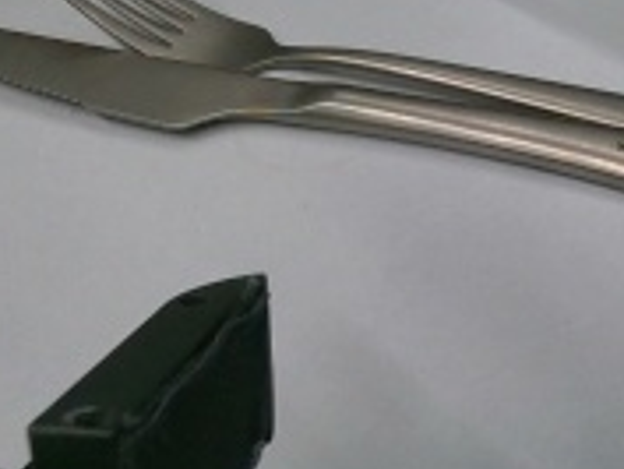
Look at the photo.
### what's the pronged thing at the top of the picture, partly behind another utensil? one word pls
Fork

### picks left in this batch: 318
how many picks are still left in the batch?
There are 318 picks left in the batch.

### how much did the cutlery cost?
Can't tell the price of the cutlery from a photo.

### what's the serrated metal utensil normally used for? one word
Cutting

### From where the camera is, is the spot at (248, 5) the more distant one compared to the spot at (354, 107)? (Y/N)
Y

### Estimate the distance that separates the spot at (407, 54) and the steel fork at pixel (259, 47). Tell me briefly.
It's about 3.8 centimetres.

